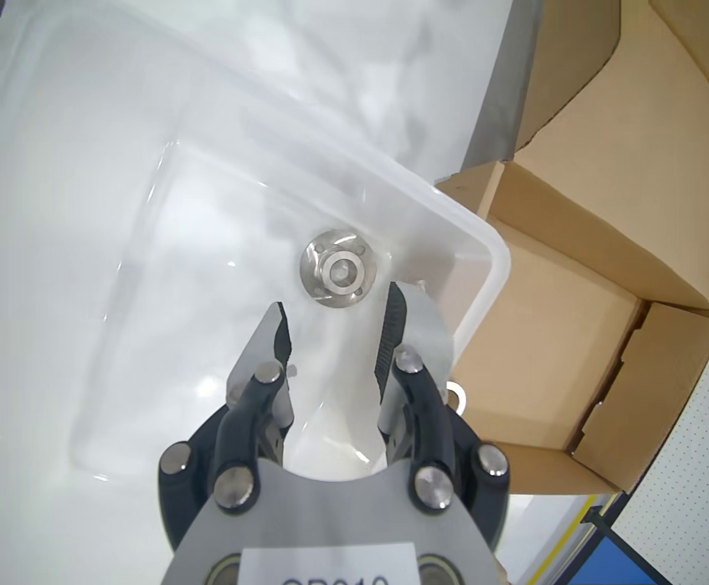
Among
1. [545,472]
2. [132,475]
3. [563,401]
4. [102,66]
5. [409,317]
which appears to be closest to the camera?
[409,317]

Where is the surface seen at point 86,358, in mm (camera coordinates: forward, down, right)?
(187, 48, -190)

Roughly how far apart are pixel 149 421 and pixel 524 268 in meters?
0.349

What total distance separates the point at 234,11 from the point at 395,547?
0.266m

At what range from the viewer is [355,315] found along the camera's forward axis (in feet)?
0.719

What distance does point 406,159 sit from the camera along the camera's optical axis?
0.197 meters

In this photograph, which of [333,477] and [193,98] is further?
[333,477]

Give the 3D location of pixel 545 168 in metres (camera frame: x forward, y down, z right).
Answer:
(0.148, -0.073, 0.119)

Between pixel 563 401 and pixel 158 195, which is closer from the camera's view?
pixel 158 195

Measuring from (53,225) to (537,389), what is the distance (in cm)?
44.7

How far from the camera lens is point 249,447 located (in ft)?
0.209

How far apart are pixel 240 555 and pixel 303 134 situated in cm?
20.7

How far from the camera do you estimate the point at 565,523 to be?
4.833 feet

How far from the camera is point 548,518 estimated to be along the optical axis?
4.638ft

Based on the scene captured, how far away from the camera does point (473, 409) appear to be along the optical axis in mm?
267

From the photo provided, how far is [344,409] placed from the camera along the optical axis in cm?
23.8

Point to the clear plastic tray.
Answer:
[476,244]

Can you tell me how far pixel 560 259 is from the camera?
24.7 cm
